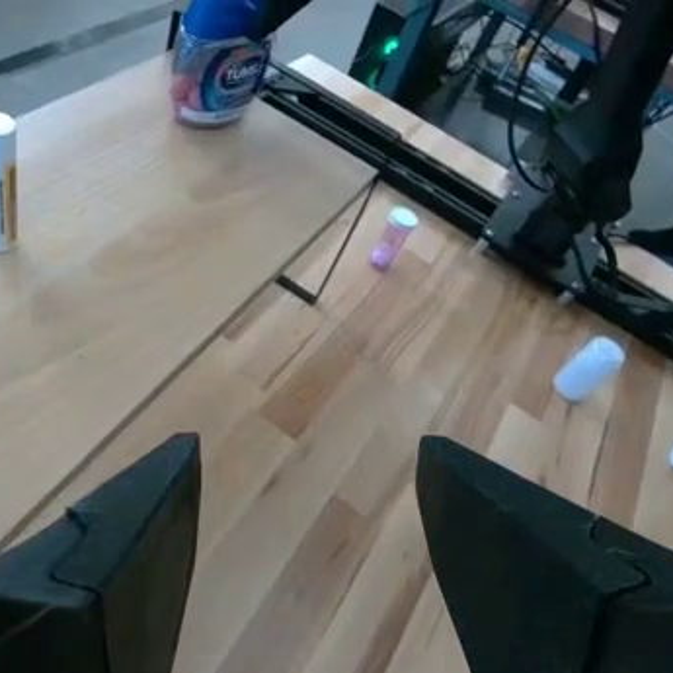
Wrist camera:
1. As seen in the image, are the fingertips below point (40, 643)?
No.
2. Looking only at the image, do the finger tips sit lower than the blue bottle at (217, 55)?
Yes.
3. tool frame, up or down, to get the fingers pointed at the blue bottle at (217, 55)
Up.
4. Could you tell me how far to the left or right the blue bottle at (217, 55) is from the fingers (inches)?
1.7 in left.
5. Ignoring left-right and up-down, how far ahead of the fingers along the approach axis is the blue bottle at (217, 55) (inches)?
14.5 in.
